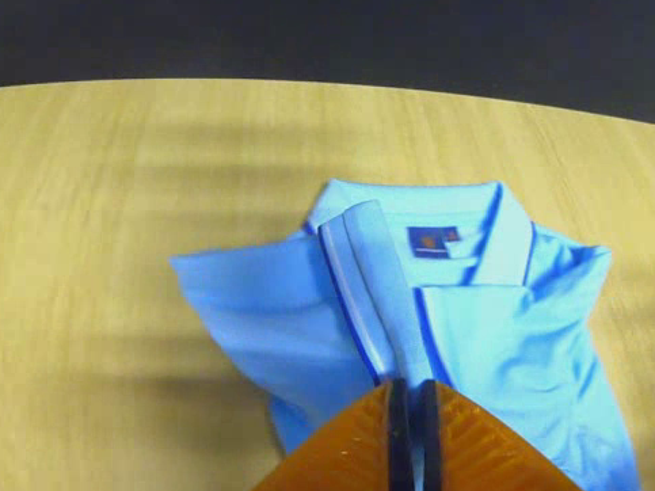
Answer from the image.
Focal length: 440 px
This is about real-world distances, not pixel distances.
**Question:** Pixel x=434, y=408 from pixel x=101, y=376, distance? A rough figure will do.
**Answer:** ~21 centimetres

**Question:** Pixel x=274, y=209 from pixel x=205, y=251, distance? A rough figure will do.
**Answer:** ~6 centimetres

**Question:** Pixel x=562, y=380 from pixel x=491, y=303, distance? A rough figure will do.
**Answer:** ~8 centimetres

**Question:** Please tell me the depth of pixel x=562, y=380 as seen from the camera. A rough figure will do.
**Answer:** ~26 centimetres

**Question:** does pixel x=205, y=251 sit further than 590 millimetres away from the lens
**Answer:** no

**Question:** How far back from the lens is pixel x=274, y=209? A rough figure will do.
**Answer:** ~32 centimetres

